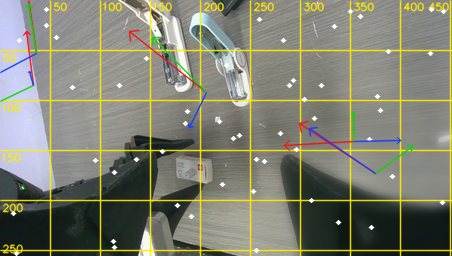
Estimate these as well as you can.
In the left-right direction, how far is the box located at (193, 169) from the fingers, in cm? 3.7 left
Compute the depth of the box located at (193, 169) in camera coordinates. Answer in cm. 32.0
